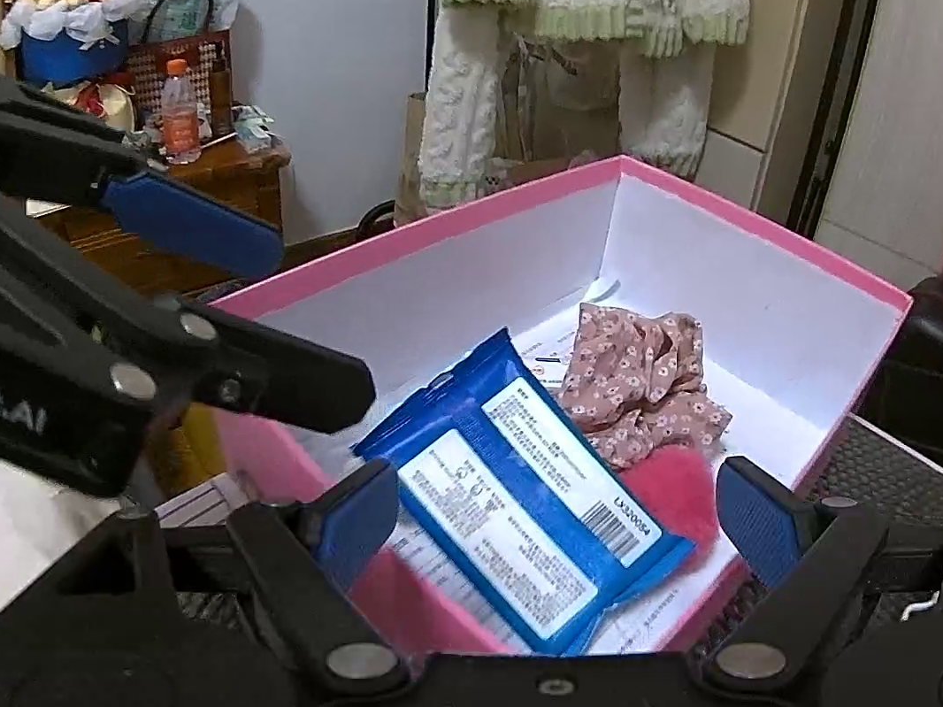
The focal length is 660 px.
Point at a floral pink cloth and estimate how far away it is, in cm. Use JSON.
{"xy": [635, 394], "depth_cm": 31.1}
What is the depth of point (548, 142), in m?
1.498
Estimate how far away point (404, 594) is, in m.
0.167
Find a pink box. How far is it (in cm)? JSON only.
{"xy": [797, 326], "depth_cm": 37.1}
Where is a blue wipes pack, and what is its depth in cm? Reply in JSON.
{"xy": [502, 481], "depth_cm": 26.7}
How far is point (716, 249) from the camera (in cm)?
39.3
